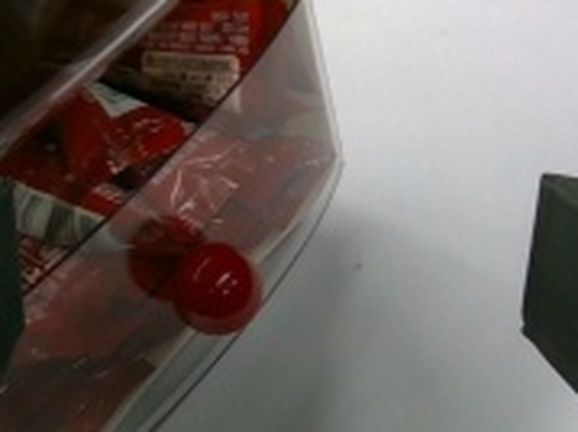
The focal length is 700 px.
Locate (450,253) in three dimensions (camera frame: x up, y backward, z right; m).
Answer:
(-0.010, -0.196, 0.043)

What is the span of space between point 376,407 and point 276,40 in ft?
0.294

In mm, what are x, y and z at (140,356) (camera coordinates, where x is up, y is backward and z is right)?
(-30, -150, -32)

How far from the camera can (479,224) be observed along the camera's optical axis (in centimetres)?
20.0

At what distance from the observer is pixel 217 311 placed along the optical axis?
12.8 centimetres

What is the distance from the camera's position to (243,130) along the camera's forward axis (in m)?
0.145

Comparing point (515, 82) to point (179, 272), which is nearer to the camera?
point (179, 272)

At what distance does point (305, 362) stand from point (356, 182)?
6.1cm

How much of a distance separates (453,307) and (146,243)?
3.44 inches

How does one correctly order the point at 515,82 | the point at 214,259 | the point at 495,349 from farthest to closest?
the point at 515,82
the point at 495,349
the point at 214,259

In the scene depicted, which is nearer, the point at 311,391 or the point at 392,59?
the point at 311,391

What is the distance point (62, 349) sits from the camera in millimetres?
132

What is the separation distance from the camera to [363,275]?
0.196m

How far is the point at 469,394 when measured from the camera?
17.1 centimetres

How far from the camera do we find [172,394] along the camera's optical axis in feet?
0.573

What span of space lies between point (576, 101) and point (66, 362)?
0.169 metres

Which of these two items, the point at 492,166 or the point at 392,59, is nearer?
the point at 492,166

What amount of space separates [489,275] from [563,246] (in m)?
0.097

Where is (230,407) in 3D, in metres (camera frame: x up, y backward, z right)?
(-0.048, -0.180, -0.015)

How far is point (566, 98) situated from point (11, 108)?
17.6 centimetres

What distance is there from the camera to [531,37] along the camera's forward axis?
24.1 cm

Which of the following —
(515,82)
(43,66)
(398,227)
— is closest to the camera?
(43,66)

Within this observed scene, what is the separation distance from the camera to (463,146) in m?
0.217
